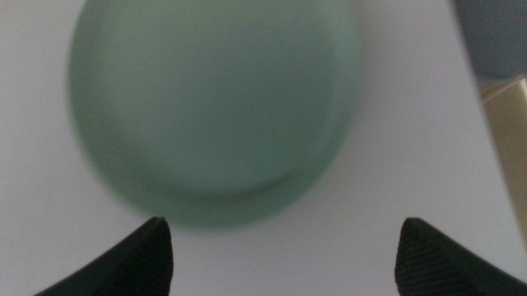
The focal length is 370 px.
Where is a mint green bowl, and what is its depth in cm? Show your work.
Position in the image: (215, 81)
Endpoints: (73, 113), (351, 113)
Size in the image = 351 - 73 = 278 px
Real size ≈ 19.4 cm
Depth = focal length × real size / size in the image = 370 × 19.4 / 278 = 25.8 cm
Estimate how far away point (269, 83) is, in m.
0.252
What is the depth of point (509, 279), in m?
0.080
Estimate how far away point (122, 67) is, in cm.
26.1
